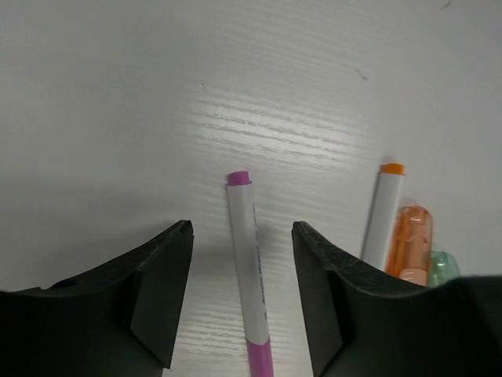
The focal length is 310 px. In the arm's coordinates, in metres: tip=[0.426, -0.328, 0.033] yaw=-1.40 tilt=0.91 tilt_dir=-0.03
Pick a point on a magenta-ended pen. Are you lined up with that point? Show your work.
Magenta-ended pen: pixel (239, 188)
Spot straight below the gripper: (235, 223)
Offset right in the picture: about 0.001 m
Offset up in the picture: about 0.018 m
Picture right, in the arm's axes = (cos(yaw), sin(yaw)) = (cos(-1.40), sin(-1.40)) = (0.170, -0.985)
Picture up, in the arm's axes = (-sin(yaw), cos(yaw)) = (0.985, 0.170)
Move = offset right * picture right + offset up * picture up = 0.001 * (0.170, -0.985) + 0.018 * (0.985, 0.170) = (0.018, 0.002) m
New position = tip + move = (0.426, -0.328) + (0.018, 0.002) = (0.444, -0.326) m
Distance to move = sqrt(0.018^2 + 0.002^2) = 0.018 m
Lined up (within 0.02 m)? 0.018 < 0.02, so yes
